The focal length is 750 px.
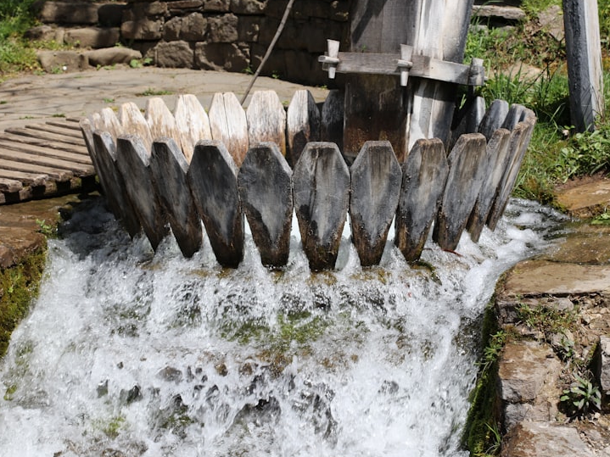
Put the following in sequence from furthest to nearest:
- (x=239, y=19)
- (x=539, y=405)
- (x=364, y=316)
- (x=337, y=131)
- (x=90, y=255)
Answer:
(x=239, y=19)
(x=337, y=131)
(x=90, y=255)
(x=364, y=316)
(x=539, y=405)

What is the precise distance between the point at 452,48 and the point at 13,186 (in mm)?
2305

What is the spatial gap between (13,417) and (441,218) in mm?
1895

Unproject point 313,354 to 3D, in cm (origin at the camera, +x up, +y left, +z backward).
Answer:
(-48, -3, -283)

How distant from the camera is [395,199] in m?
3.03

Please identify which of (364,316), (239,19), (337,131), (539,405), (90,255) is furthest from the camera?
(239,19)

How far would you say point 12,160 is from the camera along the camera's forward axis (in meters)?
4.24

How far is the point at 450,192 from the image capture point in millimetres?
3119

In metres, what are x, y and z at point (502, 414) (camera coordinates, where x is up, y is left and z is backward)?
(-0.62, -0.66, -2.46)

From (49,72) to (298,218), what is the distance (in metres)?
5.93

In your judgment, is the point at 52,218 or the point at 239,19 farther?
the point at 239,19

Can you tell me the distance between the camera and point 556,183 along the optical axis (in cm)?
424

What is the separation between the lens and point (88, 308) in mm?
3270

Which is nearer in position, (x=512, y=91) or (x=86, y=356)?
(x=86, y=356)

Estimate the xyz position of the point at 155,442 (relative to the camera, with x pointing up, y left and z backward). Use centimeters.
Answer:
(-79, 55, -279)

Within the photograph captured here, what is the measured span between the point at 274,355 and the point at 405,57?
5.19 feet

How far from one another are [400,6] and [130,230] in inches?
66.4

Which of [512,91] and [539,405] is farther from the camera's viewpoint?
[512,91]

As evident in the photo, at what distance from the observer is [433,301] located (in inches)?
120

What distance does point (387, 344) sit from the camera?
9.36ft

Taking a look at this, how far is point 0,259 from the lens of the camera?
3218 mm

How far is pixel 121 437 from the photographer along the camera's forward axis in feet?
9.28

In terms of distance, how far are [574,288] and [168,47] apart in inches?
261
